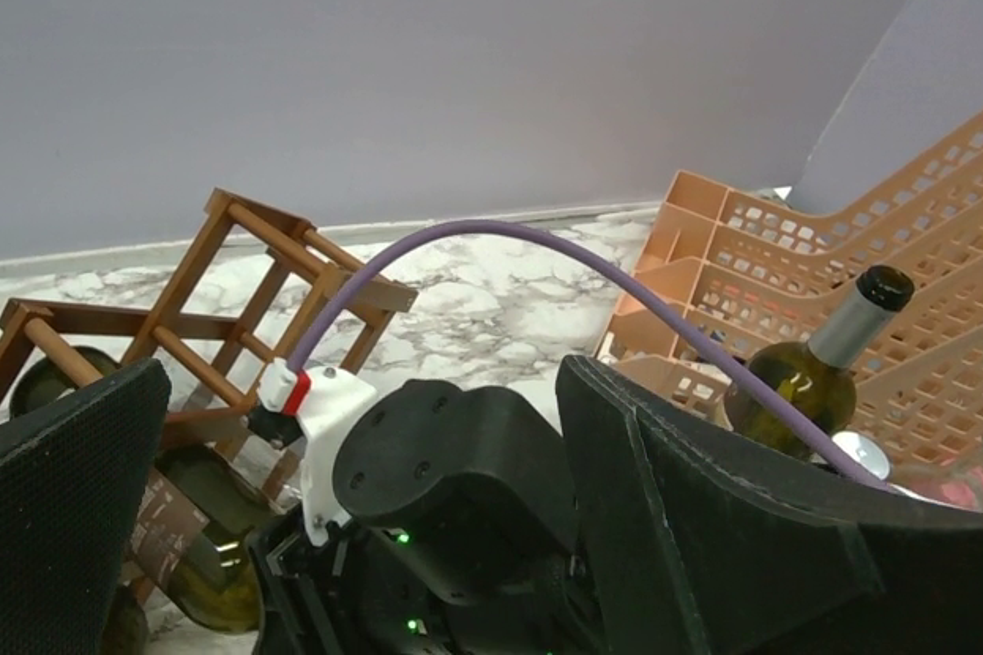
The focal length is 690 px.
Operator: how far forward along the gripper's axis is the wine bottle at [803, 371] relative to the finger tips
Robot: 16 cm.
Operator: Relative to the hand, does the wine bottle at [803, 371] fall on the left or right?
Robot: Right.
